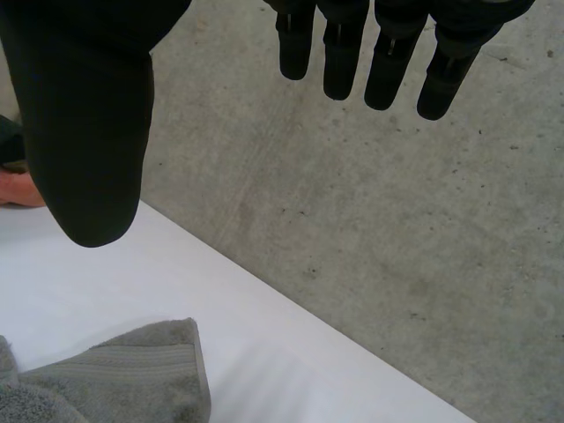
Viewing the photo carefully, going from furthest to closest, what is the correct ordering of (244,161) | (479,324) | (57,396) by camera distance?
(244,161)
(479,324)
(57,396)

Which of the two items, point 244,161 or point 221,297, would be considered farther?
point 244,161

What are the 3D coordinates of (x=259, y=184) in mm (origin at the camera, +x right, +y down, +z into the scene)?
(-40, -50, 723)

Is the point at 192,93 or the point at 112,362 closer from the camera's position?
the point at 112,362

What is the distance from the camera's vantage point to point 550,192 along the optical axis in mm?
560

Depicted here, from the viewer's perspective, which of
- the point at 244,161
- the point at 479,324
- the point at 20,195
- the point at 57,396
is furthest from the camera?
the point at 244,161

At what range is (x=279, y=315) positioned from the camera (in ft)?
2.044

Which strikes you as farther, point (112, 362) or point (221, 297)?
point (221, 297)

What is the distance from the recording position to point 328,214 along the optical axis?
2.234 feet

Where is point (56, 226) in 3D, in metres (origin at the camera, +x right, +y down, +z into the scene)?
(-0.347, 0.027, 0.539)

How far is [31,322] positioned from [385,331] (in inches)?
22.13

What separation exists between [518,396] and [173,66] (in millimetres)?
929

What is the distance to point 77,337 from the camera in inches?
14.42

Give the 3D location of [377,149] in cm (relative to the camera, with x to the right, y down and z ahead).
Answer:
(18.3, -11.0, 64.3)

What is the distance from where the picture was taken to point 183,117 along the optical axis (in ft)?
2.529

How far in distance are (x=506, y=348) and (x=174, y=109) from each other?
0.801 m

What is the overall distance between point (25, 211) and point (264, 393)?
1.473ft

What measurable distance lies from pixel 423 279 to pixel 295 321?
245 mm

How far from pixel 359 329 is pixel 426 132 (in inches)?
15.31

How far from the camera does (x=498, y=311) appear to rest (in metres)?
0.595

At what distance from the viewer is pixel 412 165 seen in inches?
24.62

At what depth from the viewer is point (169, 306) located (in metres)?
0.491

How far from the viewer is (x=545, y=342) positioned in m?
0.575
